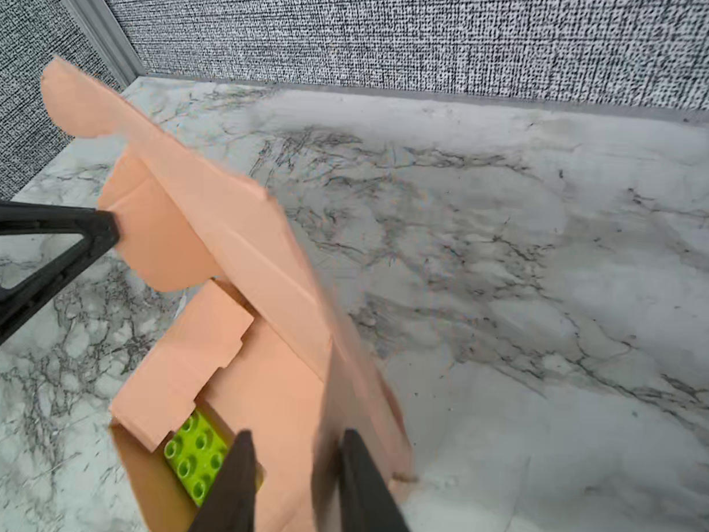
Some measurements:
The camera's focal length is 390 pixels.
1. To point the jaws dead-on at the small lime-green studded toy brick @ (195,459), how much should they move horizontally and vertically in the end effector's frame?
0.052 m to the left; 0.105 m down
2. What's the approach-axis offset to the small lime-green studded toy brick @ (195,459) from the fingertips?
0.071 m
